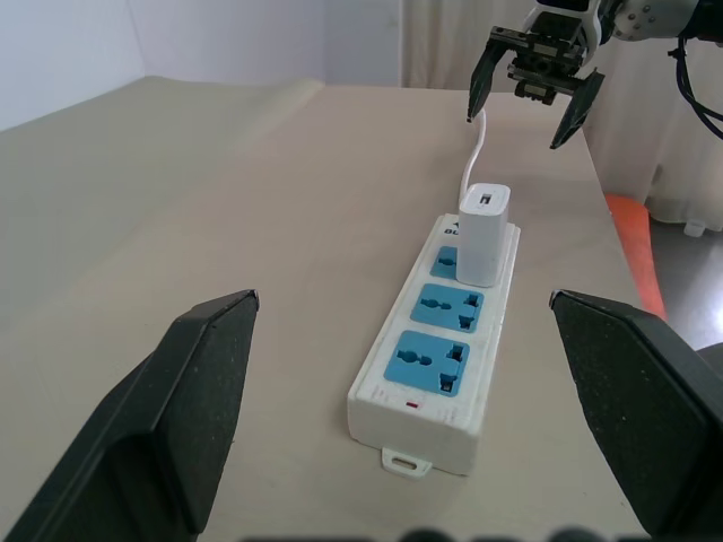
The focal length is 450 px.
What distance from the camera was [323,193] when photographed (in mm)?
421

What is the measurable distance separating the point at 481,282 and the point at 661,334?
180mm

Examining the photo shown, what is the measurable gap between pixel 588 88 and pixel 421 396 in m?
0.288

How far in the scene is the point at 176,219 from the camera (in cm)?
38.6

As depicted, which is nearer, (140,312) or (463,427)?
(463,427)

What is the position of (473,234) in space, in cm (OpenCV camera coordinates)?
(6.1, -2.3, 23.8)

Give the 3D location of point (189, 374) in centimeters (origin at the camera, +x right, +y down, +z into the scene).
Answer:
(-2.6, 1.5, 6.7)

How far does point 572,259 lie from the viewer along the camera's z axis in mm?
323

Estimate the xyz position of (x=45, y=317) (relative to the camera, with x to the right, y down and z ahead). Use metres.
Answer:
(-0.209, 0.028, 0.288)

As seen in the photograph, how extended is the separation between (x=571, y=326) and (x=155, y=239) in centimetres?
34.5

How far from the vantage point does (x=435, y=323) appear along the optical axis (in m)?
0.228

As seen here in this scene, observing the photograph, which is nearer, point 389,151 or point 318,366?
point 318,366

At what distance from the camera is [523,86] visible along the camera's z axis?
37.6cm

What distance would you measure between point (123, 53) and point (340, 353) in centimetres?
81.8

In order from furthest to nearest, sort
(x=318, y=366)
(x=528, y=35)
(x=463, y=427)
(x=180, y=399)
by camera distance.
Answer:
(x=528, y=35)
(x=318, y=366)
(x=463, y=427)
(x=180, y=399)

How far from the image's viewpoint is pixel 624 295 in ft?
0.932

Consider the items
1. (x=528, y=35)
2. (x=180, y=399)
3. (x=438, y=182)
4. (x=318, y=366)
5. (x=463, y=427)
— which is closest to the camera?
(x=180, y=399)

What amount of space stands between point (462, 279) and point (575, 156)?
30.3cm

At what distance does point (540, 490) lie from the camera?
7.26 inches

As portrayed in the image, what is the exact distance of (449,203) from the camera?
0.397 meters

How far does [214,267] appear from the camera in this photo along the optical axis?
329 mm

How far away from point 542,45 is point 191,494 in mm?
395

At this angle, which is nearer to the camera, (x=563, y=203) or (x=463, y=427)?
(x=463, y=427)
